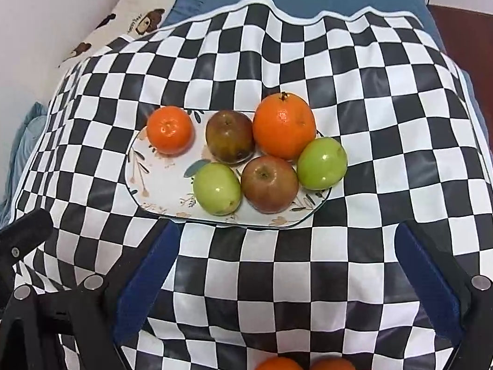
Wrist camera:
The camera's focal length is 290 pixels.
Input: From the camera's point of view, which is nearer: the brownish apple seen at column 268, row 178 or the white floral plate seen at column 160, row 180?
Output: brownish apple
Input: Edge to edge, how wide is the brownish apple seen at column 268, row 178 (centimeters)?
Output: 6.2
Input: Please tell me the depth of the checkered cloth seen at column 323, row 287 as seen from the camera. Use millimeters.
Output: 255
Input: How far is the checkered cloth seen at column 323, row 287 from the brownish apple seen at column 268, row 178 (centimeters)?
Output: 12.4
